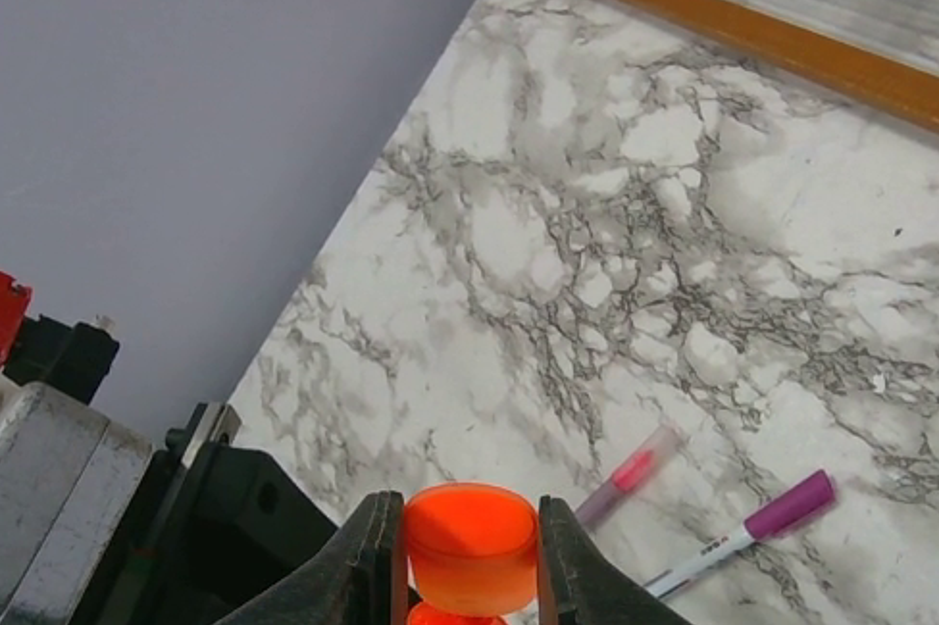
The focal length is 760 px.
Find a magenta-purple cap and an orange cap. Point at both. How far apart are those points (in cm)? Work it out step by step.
Magenta-purple cap: pixel (811, 495), depth ≈ 32.3 cm
Orange cap: pixel (472, 533), depth ≈ 13.9 cm
Difference across the image ≈ 13.9 cm
Depth difference = 32.3 - 13.9 = 18.4 cm
Straight-line distance = sqrt(difference across the image^2 + depth difference^2) = sqrt(13.9^2 + 18.4^2) = 23.1 cm
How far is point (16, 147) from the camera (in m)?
0.539
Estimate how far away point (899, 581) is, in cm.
30.0
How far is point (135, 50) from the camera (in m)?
0.545
